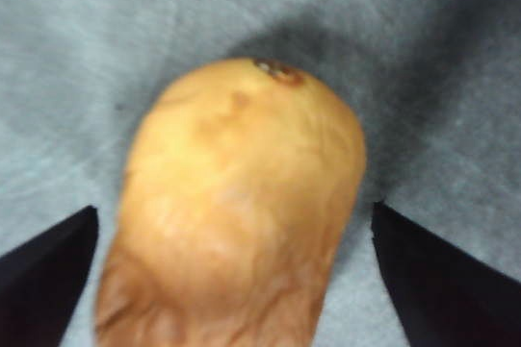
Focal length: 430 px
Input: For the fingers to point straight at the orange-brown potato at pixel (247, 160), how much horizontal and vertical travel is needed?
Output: Right: 0.001 metres; up: 0.037 metres.
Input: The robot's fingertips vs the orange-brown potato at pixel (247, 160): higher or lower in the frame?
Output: Lower.
